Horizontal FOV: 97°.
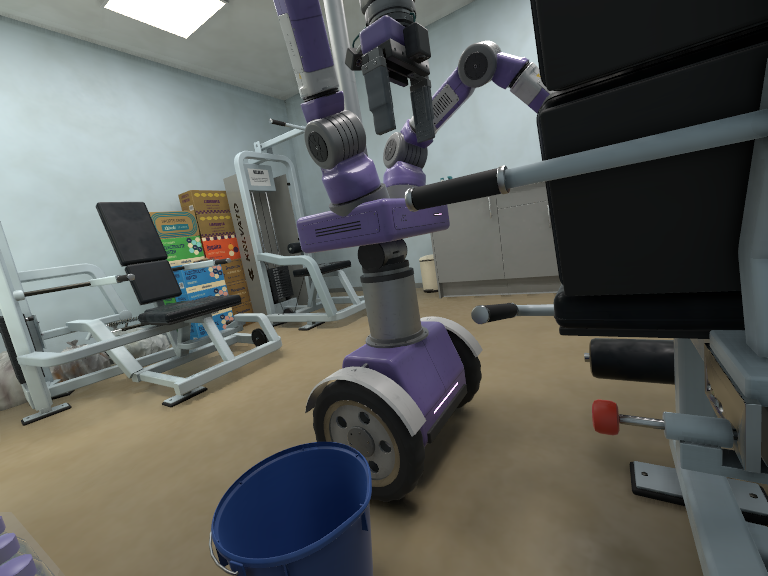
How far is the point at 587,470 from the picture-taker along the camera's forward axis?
893 mm

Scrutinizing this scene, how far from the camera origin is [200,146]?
3.513 metres

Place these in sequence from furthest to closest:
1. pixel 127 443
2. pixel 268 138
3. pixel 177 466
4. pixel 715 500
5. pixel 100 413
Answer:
pixel 268 138
pixel 100 413
pixel 127 443
pixel 177 466
pixel 715 500

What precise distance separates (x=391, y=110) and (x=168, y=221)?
10.077 feet

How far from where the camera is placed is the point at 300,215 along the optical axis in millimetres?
3581

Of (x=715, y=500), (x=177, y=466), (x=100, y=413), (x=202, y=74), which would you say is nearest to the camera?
(x=715, y=500)

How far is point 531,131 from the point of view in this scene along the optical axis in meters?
3.056

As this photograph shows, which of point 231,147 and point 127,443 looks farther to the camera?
point 231,147

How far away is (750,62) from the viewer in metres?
0.285

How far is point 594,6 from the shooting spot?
0.304 metres

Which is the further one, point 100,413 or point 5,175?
point 5,175

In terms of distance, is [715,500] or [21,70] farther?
[21,70]

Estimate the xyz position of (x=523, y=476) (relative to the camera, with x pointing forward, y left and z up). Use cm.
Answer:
(90.9, -37.1, -50.2)

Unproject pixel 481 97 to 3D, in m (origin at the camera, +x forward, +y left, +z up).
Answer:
(3.213, -0.918, 1.793)

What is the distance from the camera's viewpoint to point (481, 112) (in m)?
3.241

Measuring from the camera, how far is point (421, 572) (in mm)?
700

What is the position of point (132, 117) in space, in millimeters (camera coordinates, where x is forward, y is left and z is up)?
(3015, 2222, 1507)

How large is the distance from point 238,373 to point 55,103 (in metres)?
2.559

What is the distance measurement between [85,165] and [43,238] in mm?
664

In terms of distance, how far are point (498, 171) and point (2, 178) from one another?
11.269 ft

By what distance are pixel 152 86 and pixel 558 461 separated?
13.663 feet

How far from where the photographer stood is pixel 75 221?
265.7 centimetres

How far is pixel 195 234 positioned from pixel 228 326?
114.2 centimetres
